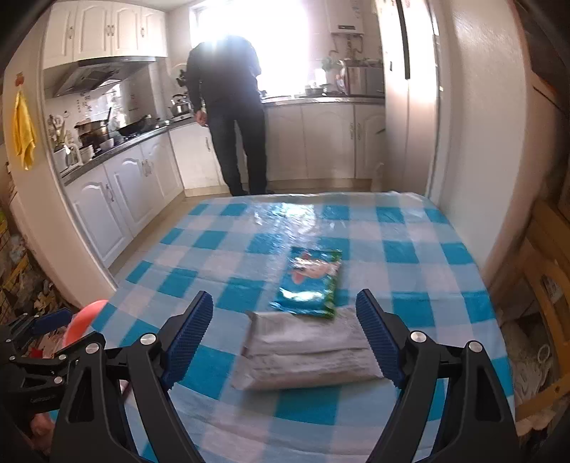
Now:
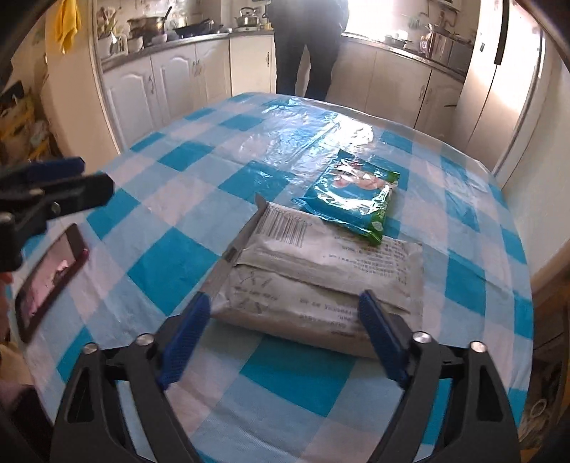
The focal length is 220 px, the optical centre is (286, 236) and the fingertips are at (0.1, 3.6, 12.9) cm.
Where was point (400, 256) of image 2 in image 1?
[350, 316]
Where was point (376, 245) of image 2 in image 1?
[331, 317]
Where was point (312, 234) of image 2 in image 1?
[289, 324]
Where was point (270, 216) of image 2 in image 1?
[260, 321]
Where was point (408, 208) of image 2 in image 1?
[352, 275]
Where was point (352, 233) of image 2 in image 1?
[313, 316]
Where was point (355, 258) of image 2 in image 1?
[320, 330]
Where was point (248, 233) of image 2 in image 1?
[249, 336]
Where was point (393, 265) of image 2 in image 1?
[346, 325]
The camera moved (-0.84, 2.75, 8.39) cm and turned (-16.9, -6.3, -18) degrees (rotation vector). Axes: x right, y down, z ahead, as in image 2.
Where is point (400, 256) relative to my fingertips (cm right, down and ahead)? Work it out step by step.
Match in image 1: (350, 316)
Lens distortion: too large to triangulate
Depth ≈ 14.5 cm
Right of the camera ≈ 8.4 cm
Down from the camera ≈ 1.4 cm
From the fingertips = (right, down, depth) - fingertips = (8.4, 1.4, 14.5) - (0.1, 3.6, 12.9) = (8.3, -2.2, 1.6) cm
Between the fingers? no
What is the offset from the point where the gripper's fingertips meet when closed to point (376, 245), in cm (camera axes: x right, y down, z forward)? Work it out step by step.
Match in image 1: (331, 317)
Lens distortion: small
Without the rotation = (331, 317) rotated by (16.9, 6.3, 18) degrees = (336, 264)
Shift in x = 336 - 376 = -40 px
Pixels from centre = 336 - 286 = 50 px
Depth = (focal length · move right - pixels from centre · move ahead) / shift = (220 · (-0.84) - 50 · 8.39) / (-40) = (-184.8 - 419.5) / (-40) = -604.3 / (-40) = 15.1 cm
Right of the camera ≈ 6.6 cm
Down from the camera ≈ 0.6 cm
From the fingertips = (right, down, depth) - fingertips = (6.6, 0.6, 15.1) - (0.1, 3.6, 12.9) = (6.5, -3.0, 2.2) cm
Between the fingers? no
